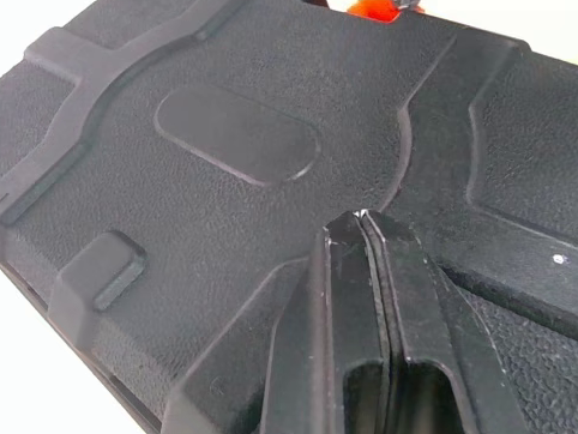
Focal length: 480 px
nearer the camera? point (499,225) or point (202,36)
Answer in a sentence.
Looking at point (499,225) and point (202,36), the camera sits closer to point (499,225).

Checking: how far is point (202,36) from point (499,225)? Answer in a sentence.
A string stretched from point (202,36) to point (499,225) would measure 0.115 m.

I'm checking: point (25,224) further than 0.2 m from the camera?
No.

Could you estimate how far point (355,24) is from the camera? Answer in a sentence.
Seen from the camera, point (355,24) lies at a depth of 0.148 m.

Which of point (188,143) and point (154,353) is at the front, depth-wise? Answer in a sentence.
Of the two, point (188,143) and point (154,353), the one nearest the camera is point (154,353).

